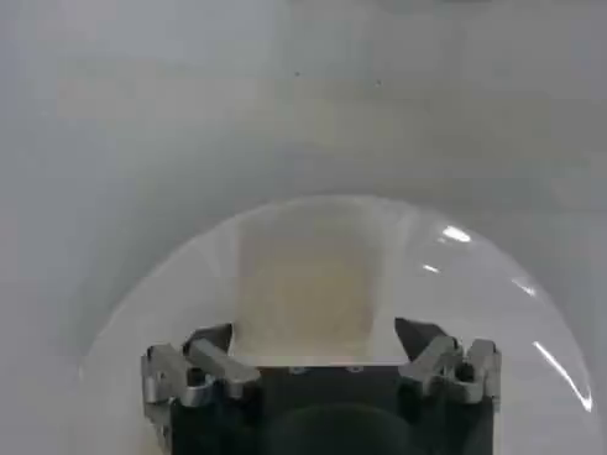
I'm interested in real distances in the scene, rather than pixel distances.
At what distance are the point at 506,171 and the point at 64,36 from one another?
0.283 meters

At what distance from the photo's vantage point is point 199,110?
242 mm

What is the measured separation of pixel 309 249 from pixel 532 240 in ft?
0.472

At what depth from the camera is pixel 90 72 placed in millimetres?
238

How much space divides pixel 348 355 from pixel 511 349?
103 mm

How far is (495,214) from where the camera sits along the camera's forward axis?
255 mm

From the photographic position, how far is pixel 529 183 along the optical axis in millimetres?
258

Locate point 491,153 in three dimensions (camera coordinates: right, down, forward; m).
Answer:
(0.118, -0.046, 0.256)

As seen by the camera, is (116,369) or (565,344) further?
(565,344)

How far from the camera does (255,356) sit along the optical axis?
0.777ft

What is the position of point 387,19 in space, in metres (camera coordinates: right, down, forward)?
(0.052, -0.129, 0.252)

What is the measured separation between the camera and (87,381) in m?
0.228

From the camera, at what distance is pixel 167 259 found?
8.90 inches

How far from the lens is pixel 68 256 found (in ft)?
0.771

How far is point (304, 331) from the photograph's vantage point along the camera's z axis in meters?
0.240

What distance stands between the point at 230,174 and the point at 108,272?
93 millimetres

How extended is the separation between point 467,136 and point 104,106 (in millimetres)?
223

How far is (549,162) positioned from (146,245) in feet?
0.844

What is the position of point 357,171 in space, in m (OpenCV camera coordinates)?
(0.033, -0.034, 0.248)

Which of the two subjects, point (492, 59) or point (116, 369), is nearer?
point (116, 369)
